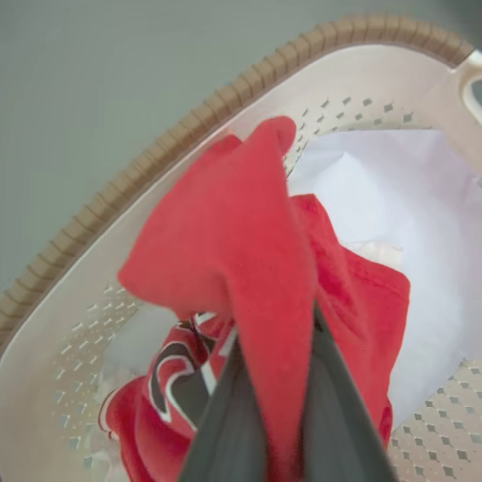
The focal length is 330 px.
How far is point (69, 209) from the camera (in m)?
0.287
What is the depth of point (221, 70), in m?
0.302
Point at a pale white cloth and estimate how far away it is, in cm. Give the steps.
Location: (404, 199)
Opposite edges: (377, 130), (478, 356)
Apparent size = sqrt((478 - 377)^2 + (356 - 130)^2) = 248 px
Actual size ≈ 17.5 cm
Depth = focal length * actual size / apparent size = 330 * 17.5 / 248 = 23.3 cm
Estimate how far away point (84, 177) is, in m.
0.290
